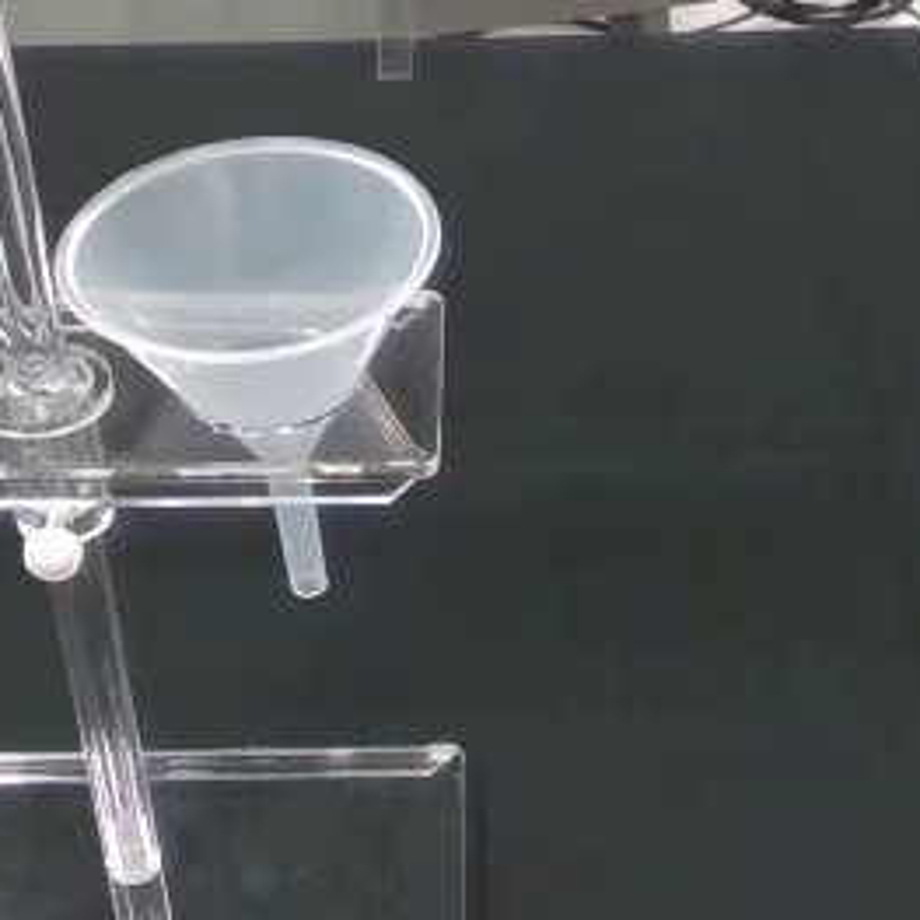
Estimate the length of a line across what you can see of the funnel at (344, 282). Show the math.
Actual size ≈ 7.3 cm
Edge pixels: (190, 408), (435, 210)
Size in pixels = √((435 - 190)² + (408 - 210)²) = 315 px
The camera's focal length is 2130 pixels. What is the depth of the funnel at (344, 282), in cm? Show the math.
Depth = focal length · actual size / size in pixels = 2130 · 7.3 / 315 = 49.4 cm
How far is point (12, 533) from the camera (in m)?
0.766
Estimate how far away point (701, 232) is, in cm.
92.0
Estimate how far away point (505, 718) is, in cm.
69.4
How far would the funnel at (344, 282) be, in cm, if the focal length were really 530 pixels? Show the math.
Depth = focal length · actual size / size in pixels = 530 · 7.3 / 315 = 12.3 cm
